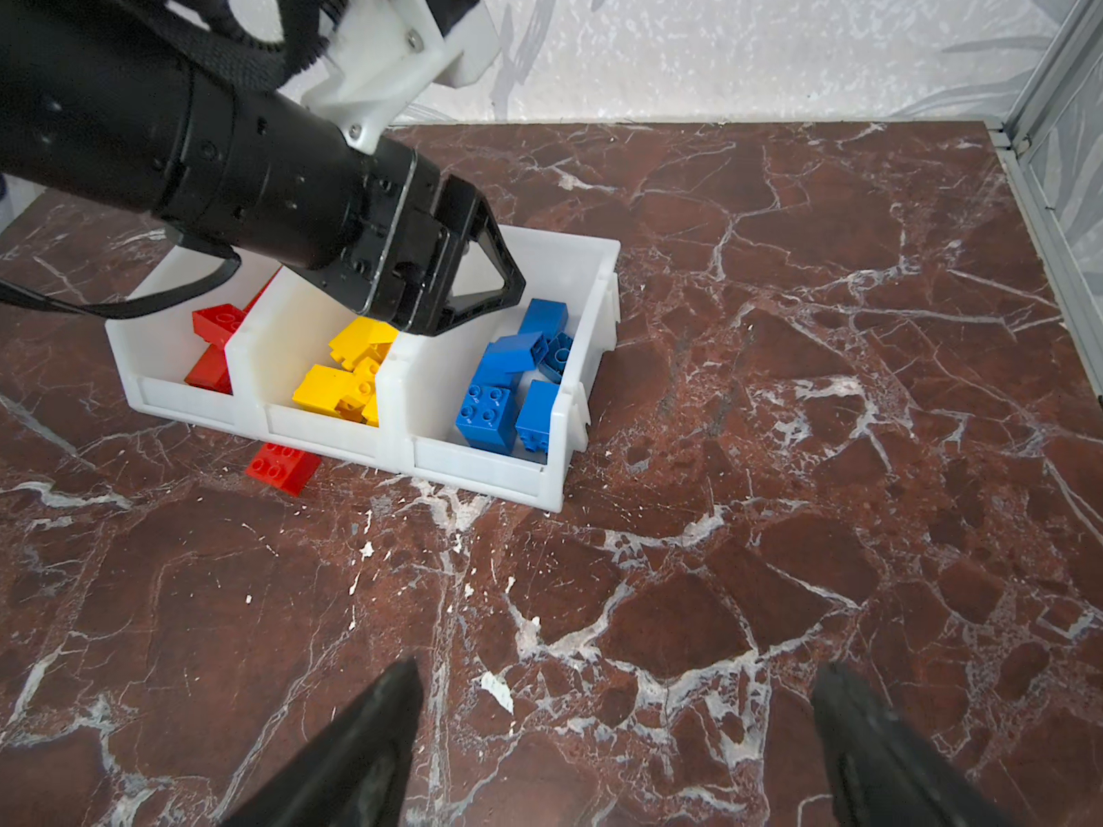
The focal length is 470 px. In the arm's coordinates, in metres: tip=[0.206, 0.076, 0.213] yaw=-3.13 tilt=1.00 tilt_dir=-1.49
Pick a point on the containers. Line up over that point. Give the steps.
Containers: at (325, 429)
Where the gripper would land: (643, 696)
Error right in the picture ≈ -0.218 m
Error up in the picture ≈ 0.158 m
Picture right, in the arm's axes = (cos(yaw), sin(yaw)) = (cos(-3.13), sin(-3.13)) = (-1.000, -0.012)
Picture up, in the arm's axes = (-sin(yaw), cos(yaw)) = (0.012, -1.000)
Move = error right × picture right + error up × picture up = -0.218 × (-1.000, -0.012) + 0.158 × (0.012, -1.000) = (0.220, -0.155) m
Goal = tip + move = (0.206, 0.076) + (0.220, -0.155) = (0.426, -0.079) m
Length of the move = √(0.220² + (-0.155)²) = 0.269 m
Lined up before the move (within 0.02 m)? 0.269 ≥ 0.02, so no
